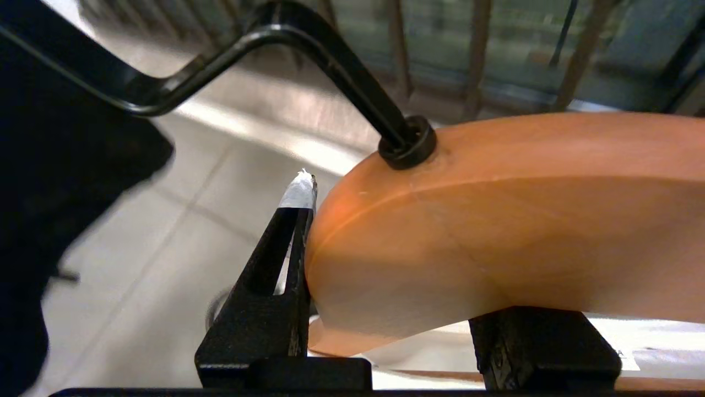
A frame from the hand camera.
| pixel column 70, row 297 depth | 1079 millimetres |
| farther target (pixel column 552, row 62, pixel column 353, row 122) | pixel column 353, row 122 |
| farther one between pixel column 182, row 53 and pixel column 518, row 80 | pixel column 182, row 53 |
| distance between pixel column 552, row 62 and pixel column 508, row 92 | 89 millimetres |
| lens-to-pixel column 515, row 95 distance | 588 millimetres |
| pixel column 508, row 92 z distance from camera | 592 millimetres |
